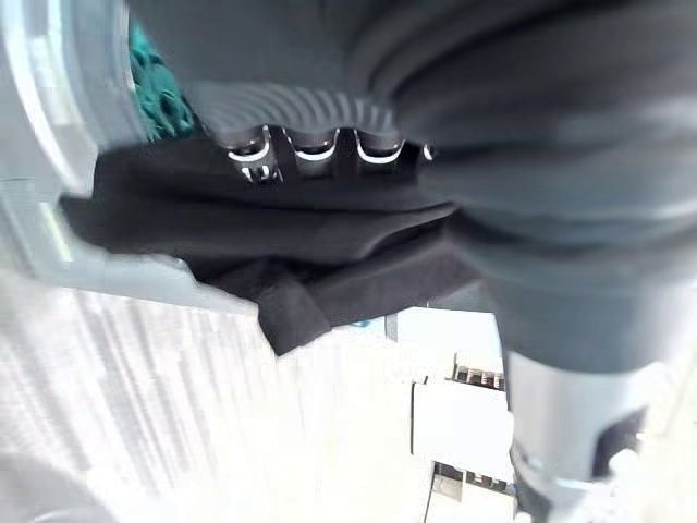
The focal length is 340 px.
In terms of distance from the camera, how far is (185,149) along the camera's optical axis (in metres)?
0.123

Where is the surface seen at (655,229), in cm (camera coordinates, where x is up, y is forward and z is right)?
(1.0, 6.3, 5.6)

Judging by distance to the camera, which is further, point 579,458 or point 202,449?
point 202,449

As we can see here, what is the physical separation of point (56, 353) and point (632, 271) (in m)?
0.801

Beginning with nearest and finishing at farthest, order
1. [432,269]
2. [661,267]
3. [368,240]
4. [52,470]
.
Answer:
[661,267] < [368,240] < [432,269] < [52,470]

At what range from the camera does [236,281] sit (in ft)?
0.456

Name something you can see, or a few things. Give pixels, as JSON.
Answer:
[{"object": "dark fabric", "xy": [283, 234]}]

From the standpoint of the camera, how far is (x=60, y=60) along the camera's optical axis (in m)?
0.379

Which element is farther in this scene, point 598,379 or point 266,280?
point 266,280

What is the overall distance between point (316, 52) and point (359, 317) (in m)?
0.118

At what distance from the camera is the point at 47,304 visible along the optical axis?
0.586 meters

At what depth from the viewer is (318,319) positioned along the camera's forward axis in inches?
6.20

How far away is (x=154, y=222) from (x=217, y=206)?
0.026 m

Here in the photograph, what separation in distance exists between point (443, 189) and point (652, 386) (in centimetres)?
7.6

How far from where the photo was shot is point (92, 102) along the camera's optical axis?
398mm

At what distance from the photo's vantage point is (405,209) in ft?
0.406

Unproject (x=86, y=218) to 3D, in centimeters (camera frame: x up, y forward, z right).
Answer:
(2.5, 13.5, -10.6)

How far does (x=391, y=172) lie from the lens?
0.114m
